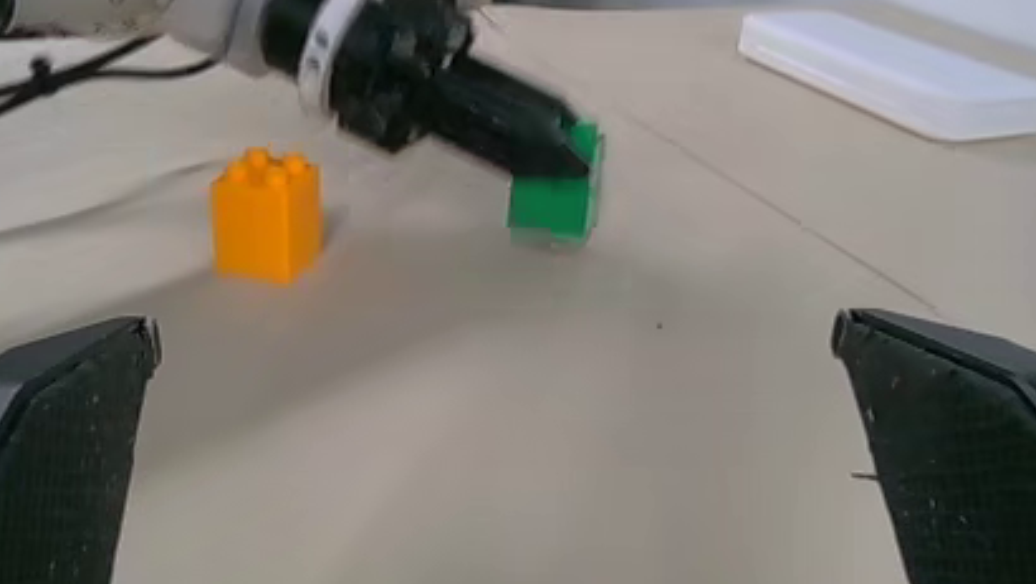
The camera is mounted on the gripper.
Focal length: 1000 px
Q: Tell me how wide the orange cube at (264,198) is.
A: ~0.040 metres
